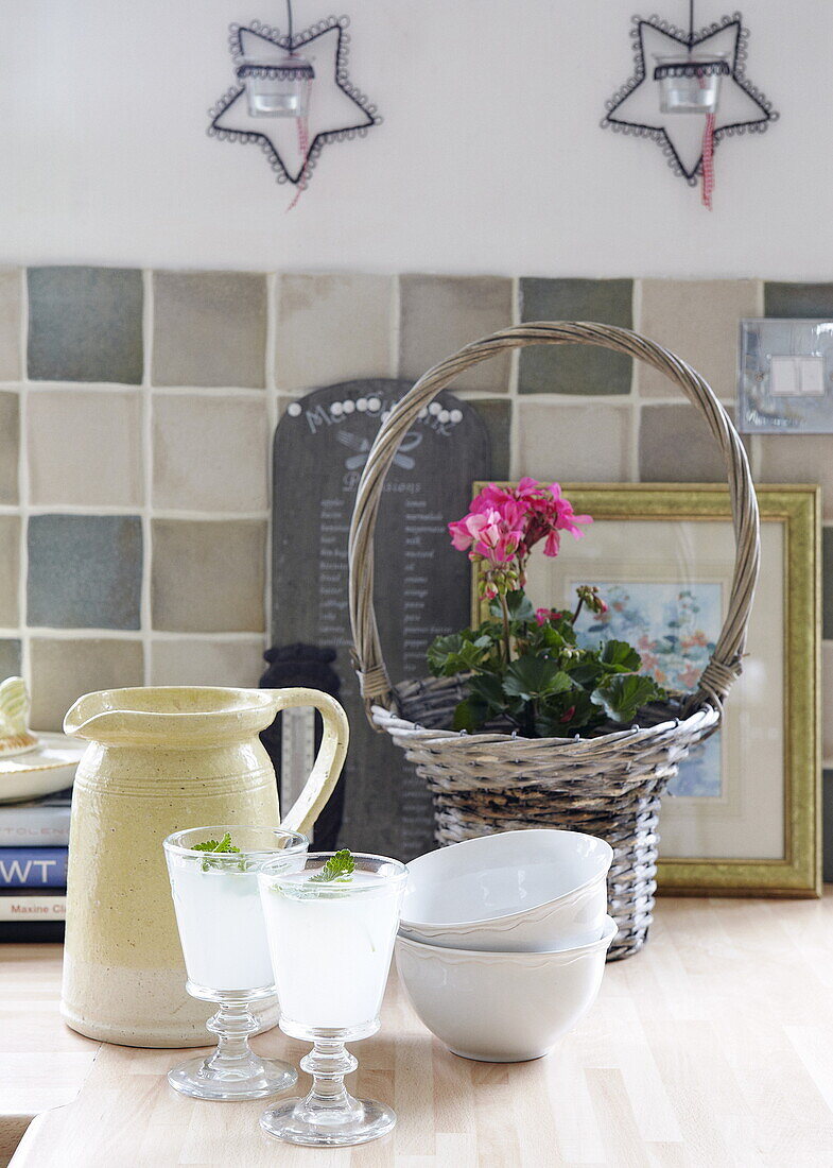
How much does the glass of lemonade near x=330, y=982 measure along its longest side? A rough figure will do.
154 millimeters
How much does the wicker basket measure along its longest side? A rough figure will do.
423 millimeters
How much does the ceramic jug measure along its longest side? A rough figure will do.
217 millimeters
Identify whichever of the star-shaped candle holder near x=708, y=73 and the ceramic jug lies farther from the camera.
the star-shaped candle holder
Give the depth of the glass of lemonade near x=330, y=982 relative to the camera. A rough figure will do.
889 millimeters
Would a 300 millimeters slot accommodate the ceramic jug widthwise?
yes
